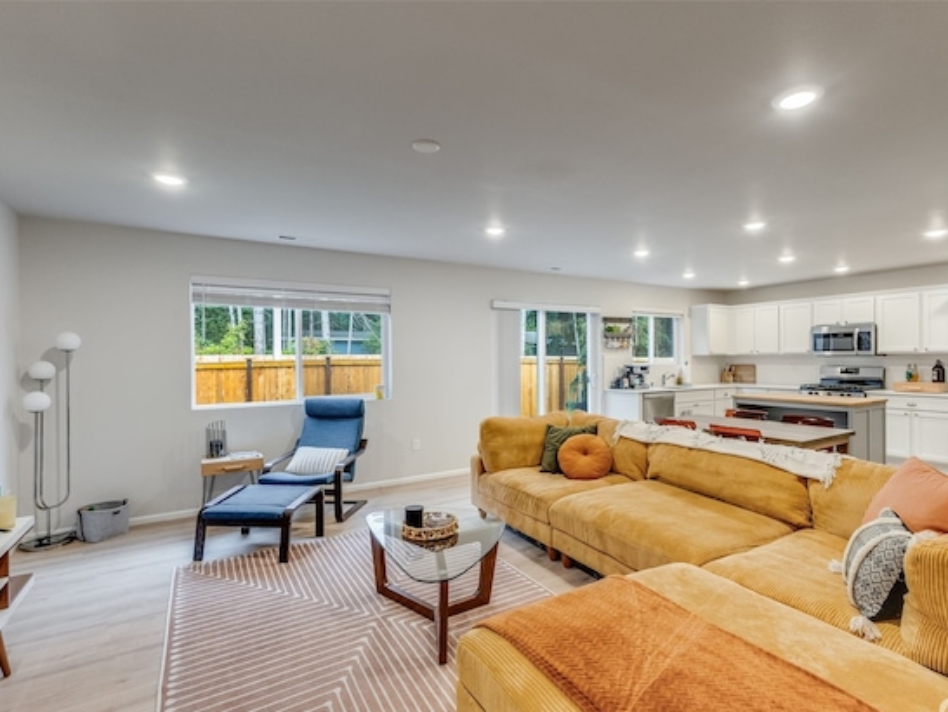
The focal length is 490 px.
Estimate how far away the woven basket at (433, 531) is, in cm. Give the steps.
Opposite edges: (401, 529), (458, 529)
Physical span: about 29.9 cm
Span in pixels = 458 - 401 = 57 px
Distance = focal length * physical span / span in pixels = 490 * 29.9 / 57 = 257.0 cm
